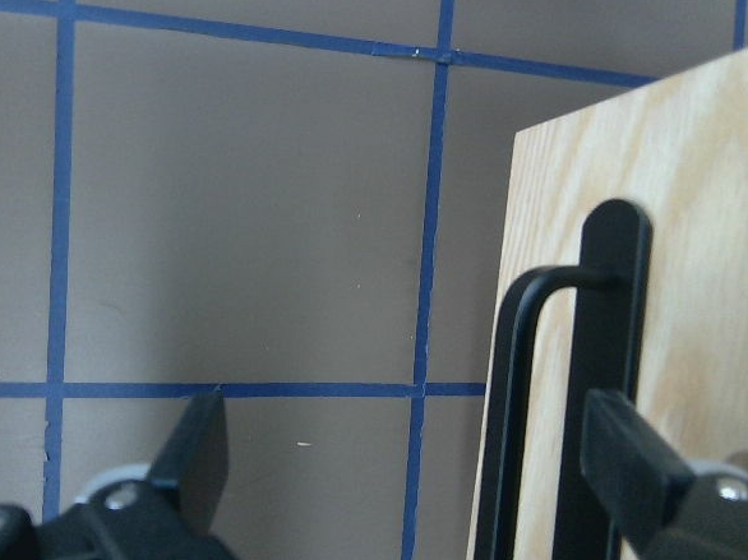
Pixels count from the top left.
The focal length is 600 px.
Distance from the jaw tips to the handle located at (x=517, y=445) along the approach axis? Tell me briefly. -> Estimated 1.7 cm.
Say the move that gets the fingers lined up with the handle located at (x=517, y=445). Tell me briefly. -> Needs 3.5 cm right and 1.9 cm down to point at the handle located at (x=517, y=445).
